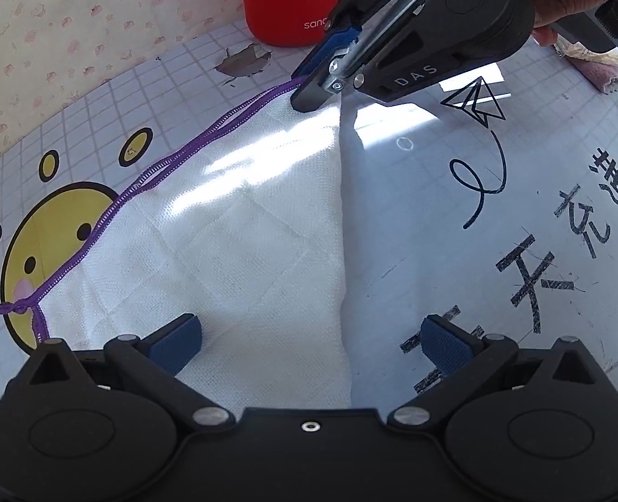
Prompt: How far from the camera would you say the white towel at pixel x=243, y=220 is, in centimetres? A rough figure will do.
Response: It's about 16 cm away.

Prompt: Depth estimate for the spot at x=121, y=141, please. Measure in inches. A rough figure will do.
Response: Estimated at 8 in.

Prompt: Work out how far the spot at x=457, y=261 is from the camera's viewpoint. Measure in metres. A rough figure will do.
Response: Maybe 0.17 m.

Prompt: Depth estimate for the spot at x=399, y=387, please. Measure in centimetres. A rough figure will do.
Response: The camera is 15 cm from the spot at x=399, y=387.

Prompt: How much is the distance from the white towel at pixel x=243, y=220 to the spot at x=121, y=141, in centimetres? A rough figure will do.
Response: My estimate is 12 cm.

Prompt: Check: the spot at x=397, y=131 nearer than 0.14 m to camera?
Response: No.

